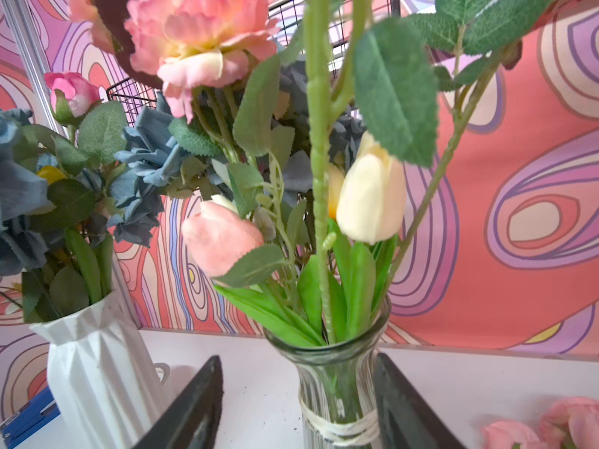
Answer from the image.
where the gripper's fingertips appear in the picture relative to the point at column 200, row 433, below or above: Above
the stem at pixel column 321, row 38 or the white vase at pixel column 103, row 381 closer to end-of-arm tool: The stem
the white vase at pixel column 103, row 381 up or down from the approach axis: Down
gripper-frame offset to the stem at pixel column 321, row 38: Right by 5 mm, then up by 99 mm, then forward by 19 mm
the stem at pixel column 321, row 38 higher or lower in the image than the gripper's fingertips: Higher
